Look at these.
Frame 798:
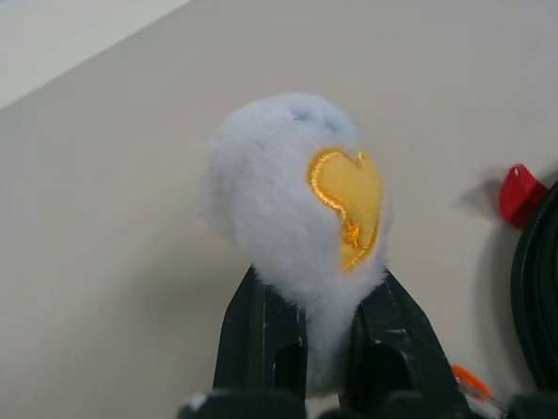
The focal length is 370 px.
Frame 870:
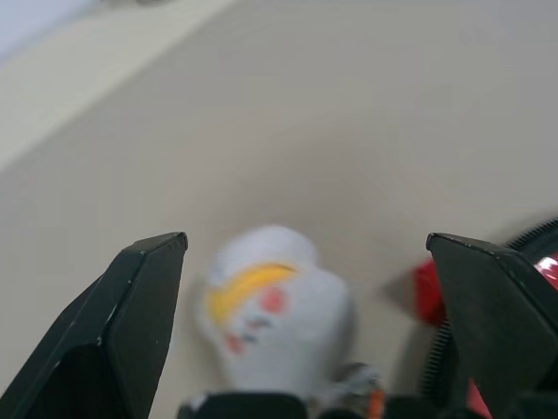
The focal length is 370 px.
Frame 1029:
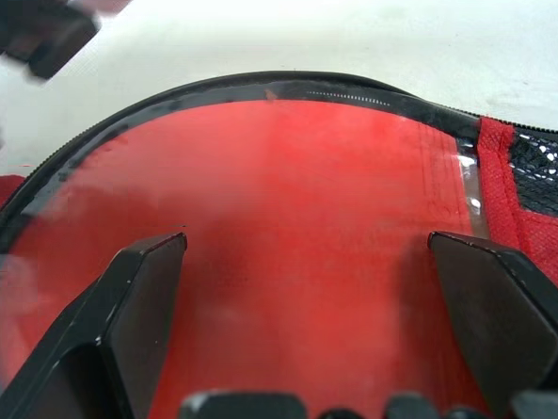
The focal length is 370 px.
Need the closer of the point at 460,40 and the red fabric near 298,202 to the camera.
The red fabric near 298,202
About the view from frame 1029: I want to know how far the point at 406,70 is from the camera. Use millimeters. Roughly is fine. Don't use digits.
One hundred seventy-nine millimetres
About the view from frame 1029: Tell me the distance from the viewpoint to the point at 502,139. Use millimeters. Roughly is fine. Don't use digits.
One hundred twenty-two millimetres
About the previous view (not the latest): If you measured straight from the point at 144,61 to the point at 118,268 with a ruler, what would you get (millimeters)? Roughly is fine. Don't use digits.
Three hundred forty-three millimetres
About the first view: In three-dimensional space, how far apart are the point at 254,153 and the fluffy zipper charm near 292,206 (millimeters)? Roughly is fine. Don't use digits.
Fourteen millimetres
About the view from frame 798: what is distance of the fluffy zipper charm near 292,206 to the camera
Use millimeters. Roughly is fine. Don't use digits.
Sixty-five millimetres
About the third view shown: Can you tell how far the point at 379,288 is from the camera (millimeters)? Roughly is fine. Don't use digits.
One hundred millimetres
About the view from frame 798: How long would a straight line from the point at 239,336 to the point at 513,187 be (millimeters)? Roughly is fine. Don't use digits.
One hundred fifty-eight millimetres
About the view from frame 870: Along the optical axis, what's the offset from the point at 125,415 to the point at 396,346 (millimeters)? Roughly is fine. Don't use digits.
Eighty-one millimetres
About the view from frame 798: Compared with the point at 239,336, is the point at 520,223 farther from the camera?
Yes
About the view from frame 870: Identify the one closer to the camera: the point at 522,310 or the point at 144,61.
The point at 522,310
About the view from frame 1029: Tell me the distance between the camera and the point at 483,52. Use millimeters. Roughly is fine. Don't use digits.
One hundred seventy-six millimetres
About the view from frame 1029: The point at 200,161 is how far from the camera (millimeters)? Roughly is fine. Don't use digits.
One hundred thirty-seven millimetres
